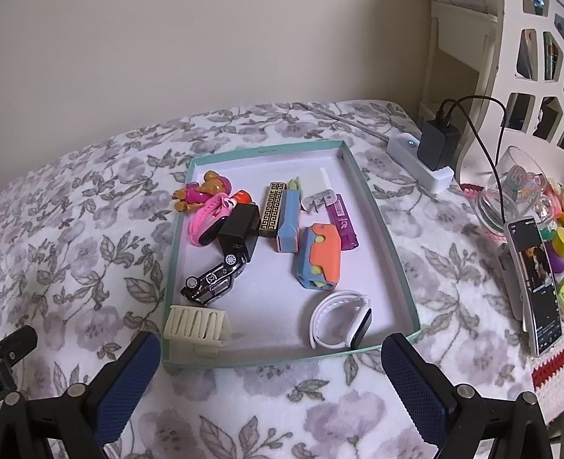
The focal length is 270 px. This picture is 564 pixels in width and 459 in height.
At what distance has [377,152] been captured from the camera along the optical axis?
408mm

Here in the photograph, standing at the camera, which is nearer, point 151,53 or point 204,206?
point 204,206

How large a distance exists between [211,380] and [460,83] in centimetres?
78.1

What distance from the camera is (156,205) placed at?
36.6 cm

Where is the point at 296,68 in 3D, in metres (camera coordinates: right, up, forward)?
(0.036, 0.352, 0.506)

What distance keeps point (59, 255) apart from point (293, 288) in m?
0.37

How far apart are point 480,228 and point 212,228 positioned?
0.35 metres

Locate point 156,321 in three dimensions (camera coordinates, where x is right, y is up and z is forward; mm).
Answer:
(-134, -96, 250)

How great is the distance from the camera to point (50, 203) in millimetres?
419

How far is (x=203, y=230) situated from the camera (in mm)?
288

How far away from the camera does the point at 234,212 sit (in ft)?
0.93

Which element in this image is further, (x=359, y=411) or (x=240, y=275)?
(x=240, y=275)

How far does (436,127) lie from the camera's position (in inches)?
11.45

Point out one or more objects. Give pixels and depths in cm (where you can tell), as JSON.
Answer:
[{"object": "toy car", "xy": [212, 282], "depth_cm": 24.2}, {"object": "blanket", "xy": [69, 253], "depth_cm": 32.0}, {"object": "phone", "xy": [537, 288]}, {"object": "watch", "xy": [342, 323]}, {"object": "hair clip", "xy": [197, 329], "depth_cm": 19.4}]

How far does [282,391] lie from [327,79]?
0.58m

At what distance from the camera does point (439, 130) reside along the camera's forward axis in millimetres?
288

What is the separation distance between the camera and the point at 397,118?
1.604ft

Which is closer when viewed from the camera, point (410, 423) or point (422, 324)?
point (410, 423)
